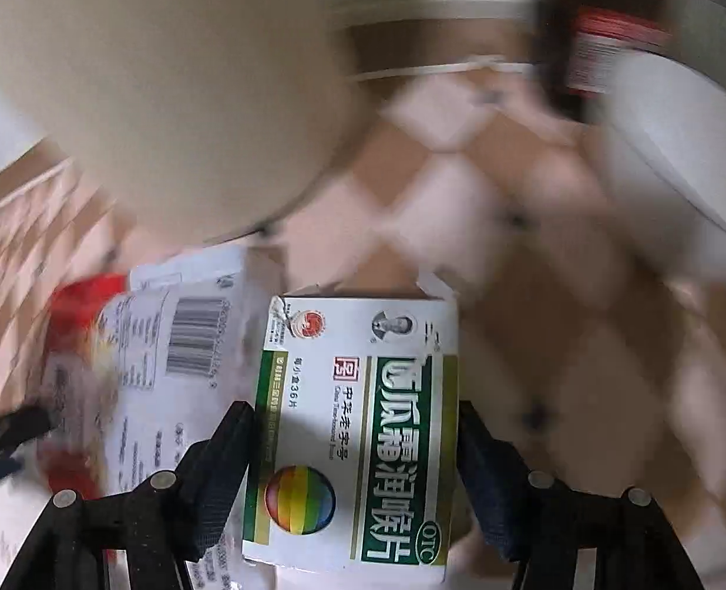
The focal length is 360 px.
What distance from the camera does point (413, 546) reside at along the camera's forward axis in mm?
84

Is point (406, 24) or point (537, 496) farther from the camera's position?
point (406, 24)

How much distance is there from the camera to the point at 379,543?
0.282 ft

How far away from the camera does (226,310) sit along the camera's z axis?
0.174m

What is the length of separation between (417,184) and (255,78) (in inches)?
4.38

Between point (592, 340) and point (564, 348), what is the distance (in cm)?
1.7

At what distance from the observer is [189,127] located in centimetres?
13.9

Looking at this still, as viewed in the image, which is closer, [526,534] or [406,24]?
[526,534]

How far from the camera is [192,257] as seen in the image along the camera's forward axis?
0.645ft

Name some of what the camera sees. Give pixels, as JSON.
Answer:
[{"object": "red label", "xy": [606, 22]}]

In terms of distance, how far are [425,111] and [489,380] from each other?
0.607 ft

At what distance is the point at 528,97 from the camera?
0.210m

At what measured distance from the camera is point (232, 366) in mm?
161

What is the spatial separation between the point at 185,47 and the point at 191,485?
148mm

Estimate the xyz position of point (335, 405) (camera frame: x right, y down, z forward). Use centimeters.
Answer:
(-0.8, 3.3, 10.7)

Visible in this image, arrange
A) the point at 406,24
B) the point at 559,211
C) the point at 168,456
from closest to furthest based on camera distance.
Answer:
the point at 168,456 < the point at 559,211 < the point at 406,24

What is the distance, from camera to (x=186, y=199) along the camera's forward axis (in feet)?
0.585

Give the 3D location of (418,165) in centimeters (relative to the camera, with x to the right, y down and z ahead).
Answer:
(3.4, -8.0, 21.4)
